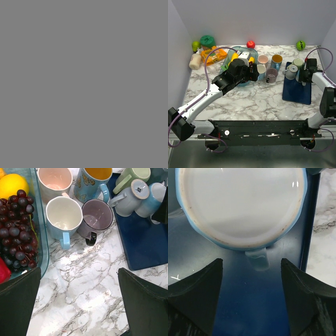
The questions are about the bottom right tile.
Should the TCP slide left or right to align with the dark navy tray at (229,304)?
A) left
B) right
A)
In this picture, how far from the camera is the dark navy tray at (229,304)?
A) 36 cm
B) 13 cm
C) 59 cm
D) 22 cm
D)
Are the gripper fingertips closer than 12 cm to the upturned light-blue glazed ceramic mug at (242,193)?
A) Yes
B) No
A)
